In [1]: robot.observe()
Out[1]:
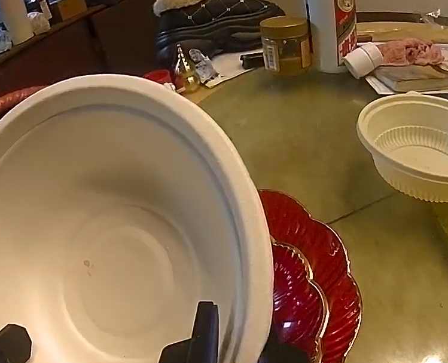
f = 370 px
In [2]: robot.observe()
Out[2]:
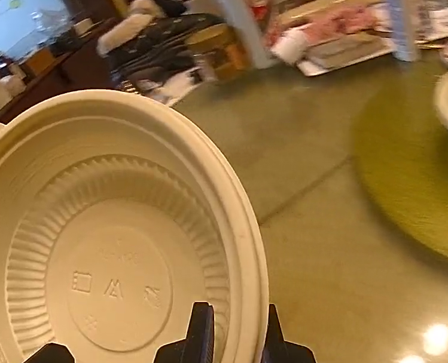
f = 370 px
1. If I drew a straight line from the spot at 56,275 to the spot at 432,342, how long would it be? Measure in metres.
0.241
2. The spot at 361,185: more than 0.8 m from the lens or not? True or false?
False.
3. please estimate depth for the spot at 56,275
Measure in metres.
0.160
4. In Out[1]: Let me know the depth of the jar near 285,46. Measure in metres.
0.504
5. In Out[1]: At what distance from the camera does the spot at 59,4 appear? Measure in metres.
1.135
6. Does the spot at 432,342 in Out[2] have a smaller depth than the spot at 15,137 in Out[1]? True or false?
False.
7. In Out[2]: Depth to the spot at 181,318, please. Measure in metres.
0.143
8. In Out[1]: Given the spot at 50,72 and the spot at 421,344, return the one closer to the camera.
spot at 421,344
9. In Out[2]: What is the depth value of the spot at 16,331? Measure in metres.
0.144
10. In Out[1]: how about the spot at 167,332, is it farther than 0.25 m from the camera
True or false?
False.
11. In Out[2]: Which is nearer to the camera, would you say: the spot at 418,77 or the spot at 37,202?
spot at 37,202
